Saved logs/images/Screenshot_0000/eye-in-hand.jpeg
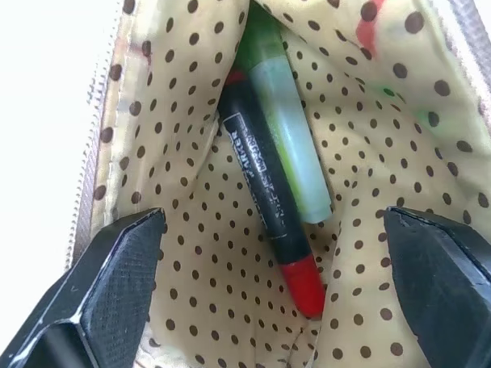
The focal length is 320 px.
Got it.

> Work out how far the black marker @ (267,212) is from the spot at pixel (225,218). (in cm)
2.0
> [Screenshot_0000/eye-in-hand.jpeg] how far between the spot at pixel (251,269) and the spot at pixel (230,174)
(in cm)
4.8
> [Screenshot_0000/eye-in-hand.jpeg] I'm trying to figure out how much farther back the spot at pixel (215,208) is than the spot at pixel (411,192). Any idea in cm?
3.8
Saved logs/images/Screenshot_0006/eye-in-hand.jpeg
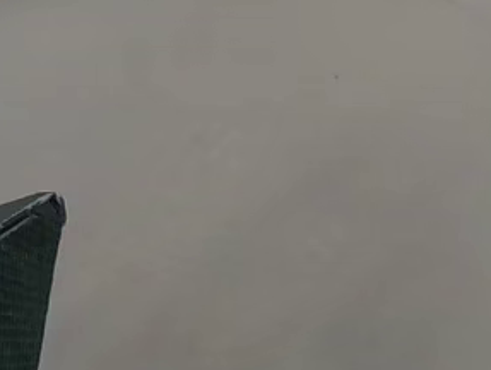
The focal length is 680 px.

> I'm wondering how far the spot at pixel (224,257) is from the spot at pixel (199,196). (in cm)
2.5
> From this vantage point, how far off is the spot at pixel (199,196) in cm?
21.7
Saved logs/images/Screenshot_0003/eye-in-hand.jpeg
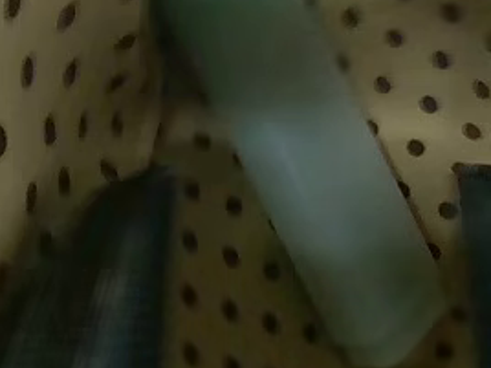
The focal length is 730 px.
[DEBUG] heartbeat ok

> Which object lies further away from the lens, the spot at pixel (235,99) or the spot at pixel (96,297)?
spot at pixel (235,99)
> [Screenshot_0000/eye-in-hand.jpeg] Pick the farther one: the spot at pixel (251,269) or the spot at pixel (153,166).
spot at pixel (251,269)
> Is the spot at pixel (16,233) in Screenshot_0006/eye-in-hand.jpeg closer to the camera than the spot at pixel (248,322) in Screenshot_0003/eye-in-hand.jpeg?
Yes
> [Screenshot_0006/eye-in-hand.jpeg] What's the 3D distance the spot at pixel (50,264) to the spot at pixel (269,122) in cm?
15.5
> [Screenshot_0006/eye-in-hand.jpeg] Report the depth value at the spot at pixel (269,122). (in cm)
24.3
